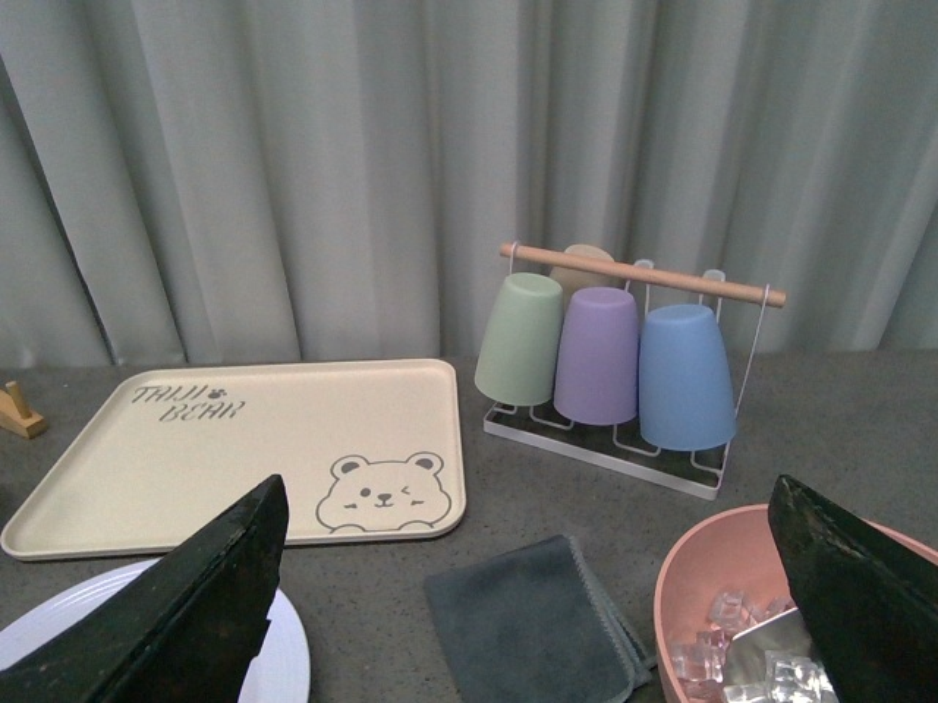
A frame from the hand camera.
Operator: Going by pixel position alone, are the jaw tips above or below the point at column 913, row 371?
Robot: The jaw tips appear below the point at column 913, row 371 in the camera image.
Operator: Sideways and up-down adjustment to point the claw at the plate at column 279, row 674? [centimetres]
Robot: 12.7 cm left and 28.1 cm down in the gripper's own frame.
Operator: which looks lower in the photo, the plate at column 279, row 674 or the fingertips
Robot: The plate at column 279, row 674 is lower in the photo.
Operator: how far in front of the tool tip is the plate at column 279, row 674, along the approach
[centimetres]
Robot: 13.7 cm.
